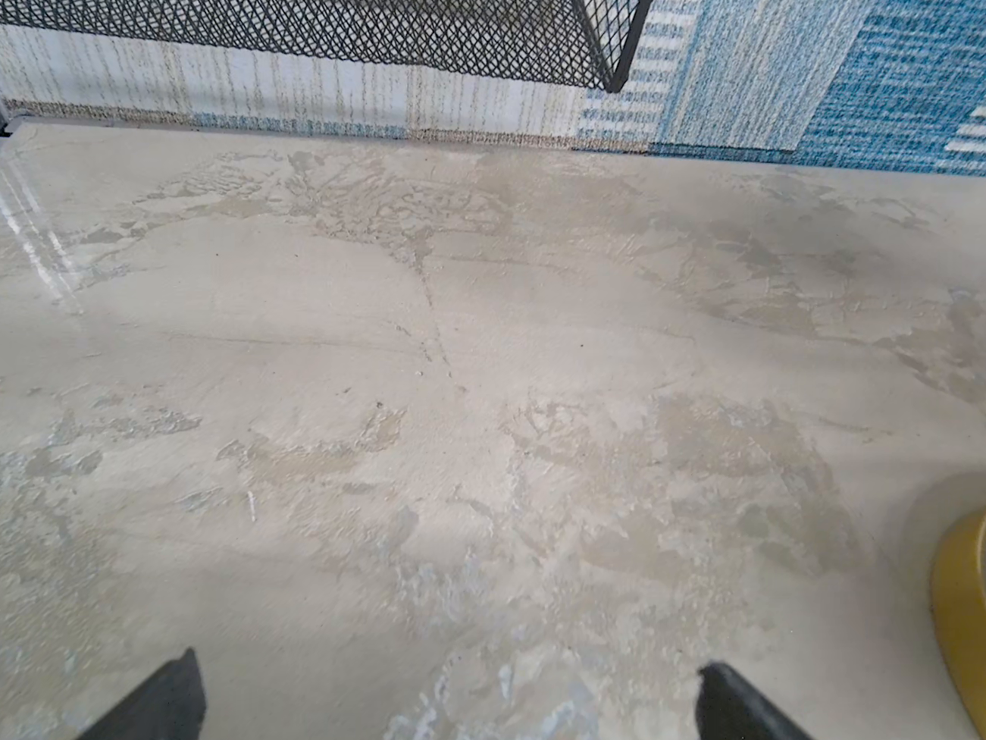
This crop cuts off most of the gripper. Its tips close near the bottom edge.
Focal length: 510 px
| Up/down (gripper camera) from the gripper axis to the rack at pixel (545,15) | up |
| gripper advance to level with the rack at pixel (545,15) | 317 mm |
| lateral correction for the rack at pixel (545,15) | 65 mm right |
